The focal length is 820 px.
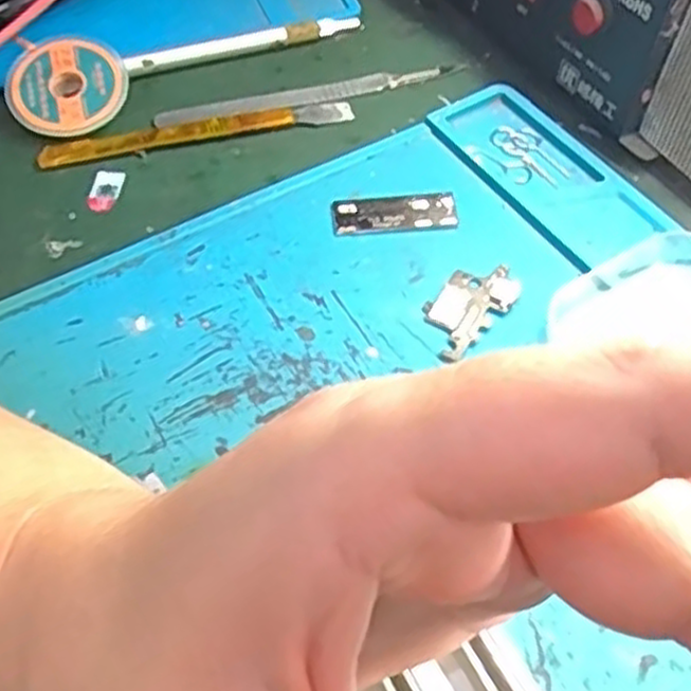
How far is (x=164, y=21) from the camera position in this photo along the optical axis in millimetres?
353

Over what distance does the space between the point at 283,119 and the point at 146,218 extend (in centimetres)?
6.7

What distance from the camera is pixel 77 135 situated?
308 millimetres

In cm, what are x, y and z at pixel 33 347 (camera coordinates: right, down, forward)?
(-9.7, 0.1, 25.7)

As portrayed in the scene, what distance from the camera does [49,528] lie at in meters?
0.15

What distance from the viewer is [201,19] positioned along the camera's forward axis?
1.148 ft

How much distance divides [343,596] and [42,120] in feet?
0.86

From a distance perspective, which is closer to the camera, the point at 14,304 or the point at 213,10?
the point at 14,304

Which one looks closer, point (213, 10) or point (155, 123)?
point (155, 123)

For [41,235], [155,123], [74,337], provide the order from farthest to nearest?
1. [155,123]
2. [41,235]
3. [74,337]

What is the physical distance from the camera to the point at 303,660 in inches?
4.15

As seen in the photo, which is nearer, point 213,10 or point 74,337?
point 74,337

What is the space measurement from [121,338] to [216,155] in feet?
0.29

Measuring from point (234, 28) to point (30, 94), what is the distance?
90mm

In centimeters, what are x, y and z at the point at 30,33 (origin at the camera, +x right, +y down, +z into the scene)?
(-12.2, -12.0, 31.4)

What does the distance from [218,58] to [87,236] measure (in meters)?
0.10

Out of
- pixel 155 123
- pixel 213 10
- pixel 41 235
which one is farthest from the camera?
pixel 213 10

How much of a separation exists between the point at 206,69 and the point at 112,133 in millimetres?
52

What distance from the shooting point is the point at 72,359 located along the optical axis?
25.4 cm

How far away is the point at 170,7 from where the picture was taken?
0.35m

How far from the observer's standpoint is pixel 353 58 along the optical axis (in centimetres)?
34.1

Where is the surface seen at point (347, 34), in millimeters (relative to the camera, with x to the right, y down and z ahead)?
(1, -134, 348)

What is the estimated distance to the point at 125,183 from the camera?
301 millimetres
